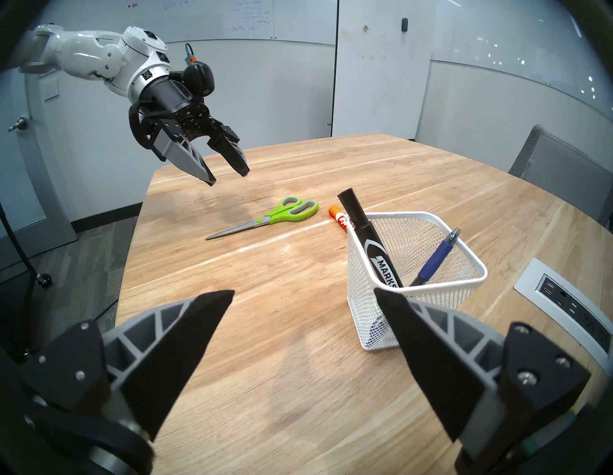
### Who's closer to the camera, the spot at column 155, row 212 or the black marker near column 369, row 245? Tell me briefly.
the black marker near column 369, row 245

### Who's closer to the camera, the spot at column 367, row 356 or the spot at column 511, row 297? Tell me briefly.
the spot at column 367, row 356

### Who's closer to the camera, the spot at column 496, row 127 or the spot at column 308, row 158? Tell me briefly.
the spot at column 308, row 158

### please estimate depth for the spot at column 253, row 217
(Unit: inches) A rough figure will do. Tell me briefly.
About 17 inches.

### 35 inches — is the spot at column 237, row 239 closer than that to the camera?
yes

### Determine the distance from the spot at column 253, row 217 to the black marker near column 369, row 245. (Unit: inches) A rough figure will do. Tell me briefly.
Straight line: 11 inches.

